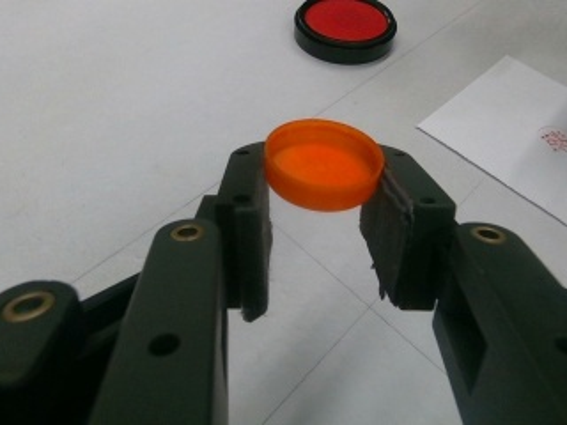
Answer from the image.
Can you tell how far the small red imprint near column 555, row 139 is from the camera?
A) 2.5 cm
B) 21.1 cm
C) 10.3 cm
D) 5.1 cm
B

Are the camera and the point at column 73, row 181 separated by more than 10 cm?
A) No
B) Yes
B

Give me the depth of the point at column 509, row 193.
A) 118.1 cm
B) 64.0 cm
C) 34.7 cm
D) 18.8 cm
D

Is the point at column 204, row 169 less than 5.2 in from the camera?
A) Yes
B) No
B

